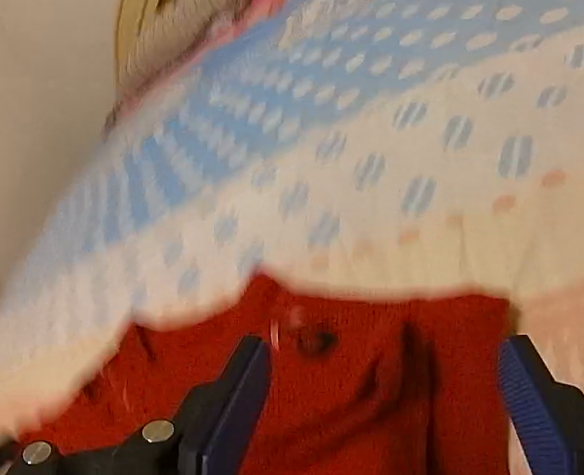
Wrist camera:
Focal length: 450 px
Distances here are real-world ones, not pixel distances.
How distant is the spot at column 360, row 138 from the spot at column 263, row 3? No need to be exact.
approx. 1.05 meters
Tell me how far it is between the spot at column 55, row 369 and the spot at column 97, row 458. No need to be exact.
approx. 0.47 meters
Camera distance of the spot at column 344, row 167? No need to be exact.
approx. 0.34 meters
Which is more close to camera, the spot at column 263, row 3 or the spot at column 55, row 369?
the spot at column 55, row 369
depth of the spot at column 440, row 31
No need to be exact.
approx. 0.41 meters
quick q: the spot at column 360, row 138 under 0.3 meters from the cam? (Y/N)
N
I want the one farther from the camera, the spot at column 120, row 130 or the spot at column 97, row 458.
the spot at column 120, row 130
